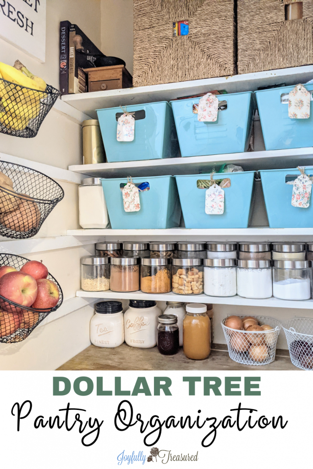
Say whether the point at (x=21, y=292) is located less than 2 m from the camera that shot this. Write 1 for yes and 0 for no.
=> 1
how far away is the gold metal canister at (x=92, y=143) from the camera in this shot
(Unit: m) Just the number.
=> 1.62
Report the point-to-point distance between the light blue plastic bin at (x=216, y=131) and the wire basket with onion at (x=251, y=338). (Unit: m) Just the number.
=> 0.67
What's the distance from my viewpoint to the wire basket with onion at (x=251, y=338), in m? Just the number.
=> 1.50
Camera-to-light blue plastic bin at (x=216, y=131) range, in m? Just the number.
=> 1.45
